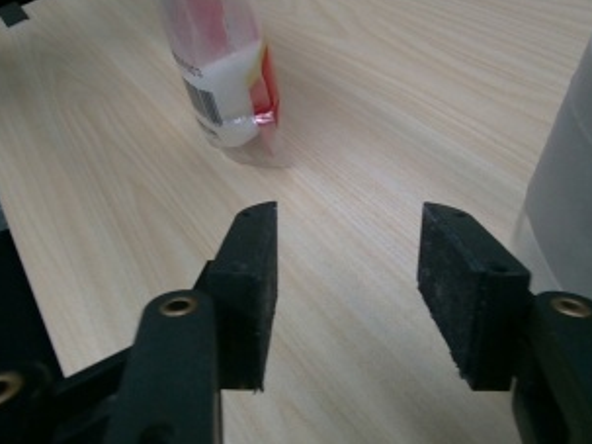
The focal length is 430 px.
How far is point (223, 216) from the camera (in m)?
0.215
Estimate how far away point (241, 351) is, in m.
0.075
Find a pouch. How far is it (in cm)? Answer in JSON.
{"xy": [217, 61], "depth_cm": 17.6}
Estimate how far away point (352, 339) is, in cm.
16.8
